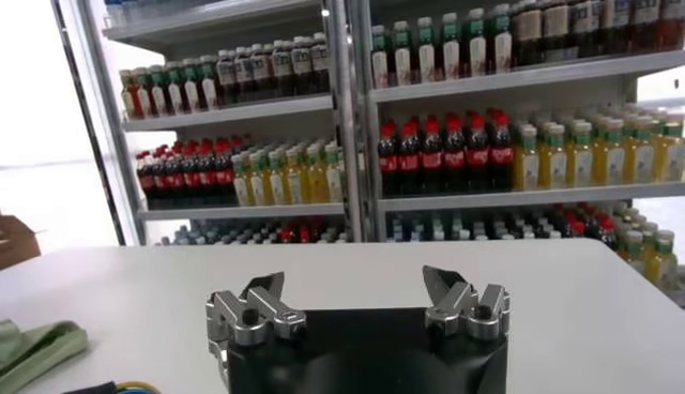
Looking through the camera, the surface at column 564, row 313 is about 41.7 cm away.
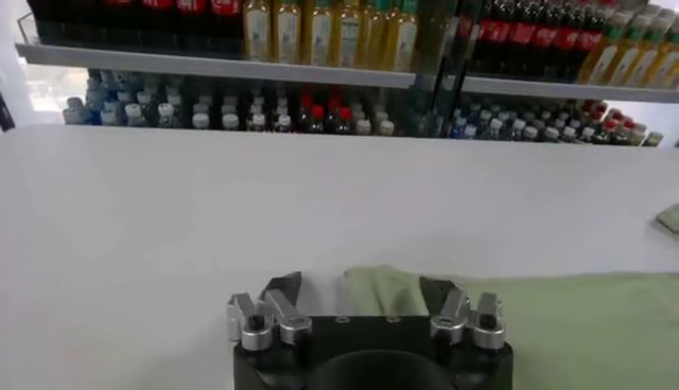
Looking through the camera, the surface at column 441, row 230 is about 29.4 cm away.
